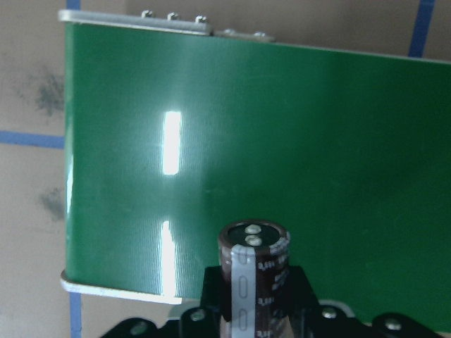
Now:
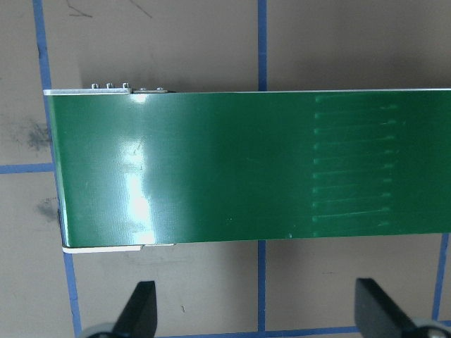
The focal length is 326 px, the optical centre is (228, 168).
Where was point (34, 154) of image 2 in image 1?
[43, 120]
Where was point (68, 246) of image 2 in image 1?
[68, 276]
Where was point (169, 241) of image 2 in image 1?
hidden
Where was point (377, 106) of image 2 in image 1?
out of view
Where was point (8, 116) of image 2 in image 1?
[13, 58]
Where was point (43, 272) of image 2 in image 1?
[39, 288]
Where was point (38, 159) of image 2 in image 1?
[48, 128]
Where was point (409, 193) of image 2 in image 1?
out of view
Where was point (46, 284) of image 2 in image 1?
[41, 304]
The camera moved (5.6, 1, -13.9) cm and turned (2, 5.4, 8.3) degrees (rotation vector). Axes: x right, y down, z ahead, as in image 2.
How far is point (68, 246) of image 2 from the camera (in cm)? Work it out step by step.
In image 1: (68, 276)
Lens distortion: small
Without the rotation = (68, 276) rotated by (-2, -5.4, -8.3) degrees = (45, 321)
Shift in y = 321 - 246 = 75 px
Pixels from centre = 321 - 168 = 153 px
Depth = (focal length · move down - pixels from centre · move ahead) / shift = (326 · 1 - 153 · (-13.9)) / 75 = (326 - (-2126.7)) / 75 = 2452.7 / 75 = 32.7 cm
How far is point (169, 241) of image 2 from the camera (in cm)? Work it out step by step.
In image 1: hidden, so can't triangulate
Estimated depth ≈ 33.2 cm
